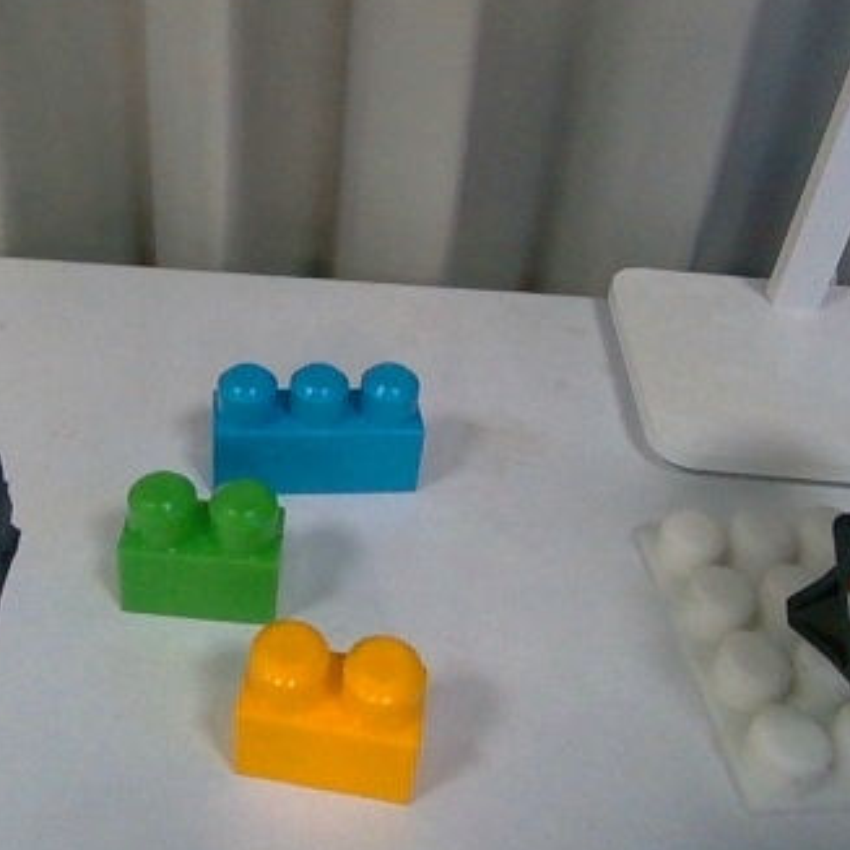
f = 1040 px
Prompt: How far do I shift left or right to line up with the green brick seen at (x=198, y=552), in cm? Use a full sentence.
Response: The TCP must translate sideways to align with the green brick seen at (x=198, y=552), by 6.1 cm to the left.

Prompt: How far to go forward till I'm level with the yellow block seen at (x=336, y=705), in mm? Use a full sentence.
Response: The yellow block seen at (x=336, y=705) lies ahead of the gripper tips, along the gripper axis, by 156 mm.

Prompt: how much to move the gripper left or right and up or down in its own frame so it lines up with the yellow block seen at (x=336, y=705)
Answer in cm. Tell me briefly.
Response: You'd move 0.8 cm to the left and 23.1 cm down.

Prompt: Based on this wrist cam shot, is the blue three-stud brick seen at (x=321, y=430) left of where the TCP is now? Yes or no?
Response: Yes.

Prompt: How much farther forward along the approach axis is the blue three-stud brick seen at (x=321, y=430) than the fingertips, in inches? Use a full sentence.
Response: Measured along the approach axis, the fingertips are short of the blue three-stud brick seen at (x=321, y=430) by 11.7 in.

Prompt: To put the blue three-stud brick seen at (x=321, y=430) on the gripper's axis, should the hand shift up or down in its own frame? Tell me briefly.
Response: You'd move down.

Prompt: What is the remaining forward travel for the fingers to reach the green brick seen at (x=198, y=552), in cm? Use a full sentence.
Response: The gripper's remaining advance to be level with the green brick seen at (x=198, y=552) is 22.2 cm.

